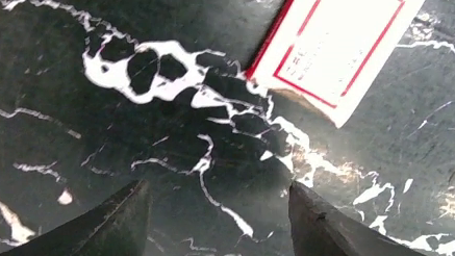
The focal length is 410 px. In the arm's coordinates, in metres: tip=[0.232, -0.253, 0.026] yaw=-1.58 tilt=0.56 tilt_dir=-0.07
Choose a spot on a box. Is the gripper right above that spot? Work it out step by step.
Box: pixel (352, 16)
Going straight down, the gripper lands at: (216, 174)
Offset right in the picture ≈ 0.044 m
Offset up in the picture ≈ 0.062 m
Picture right, in the arm's axes = (cos(yaw), sin(yaw)) = (cos(-1.58), sin(-1.58)) = (-0.009, -1.000)
Picture up, in the arm's axes = (-sin(yaw), cos(yaw)) = (1.000, -0.009)
Move = offset right · picture right + offset up · picture up = 0.044 · (-0.009, -1.000) + 0.062 · (1.000, -0.009) = (0.062, -0.045) m
New position = tip + move = (0.232, -0.253) + (0.062, -0.045) = (0.294, -0.298) m
Length of the move = √(0.062² + (-0.045)²) = 0.077 m
Lined up (within 0.02 m)? 0.077 ≥ 0.02, so no
